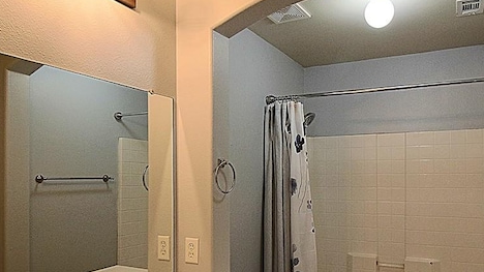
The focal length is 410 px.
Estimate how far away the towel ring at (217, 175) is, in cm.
190.7
